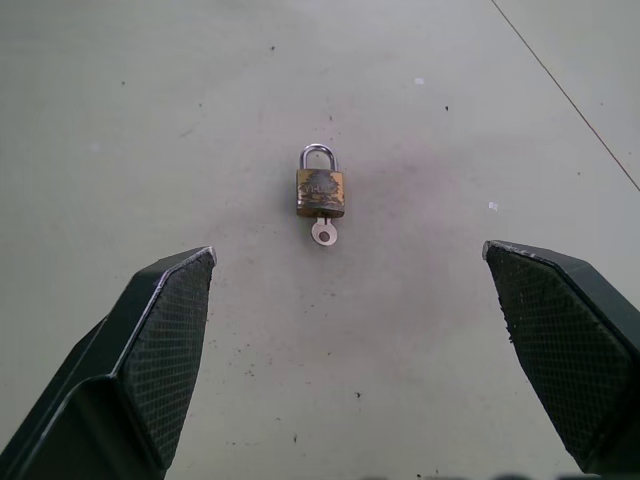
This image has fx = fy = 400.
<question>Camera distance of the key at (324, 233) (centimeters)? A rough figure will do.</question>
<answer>about 20 centimeters</answer>
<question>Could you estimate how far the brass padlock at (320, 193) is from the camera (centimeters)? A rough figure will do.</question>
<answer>about 20 centimeters</answer>
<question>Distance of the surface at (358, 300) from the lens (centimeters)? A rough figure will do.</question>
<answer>about 18 centimeters</answer>
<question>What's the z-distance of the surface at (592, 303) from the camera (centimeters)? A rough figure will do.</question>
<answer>about 7 centimeters</answer>
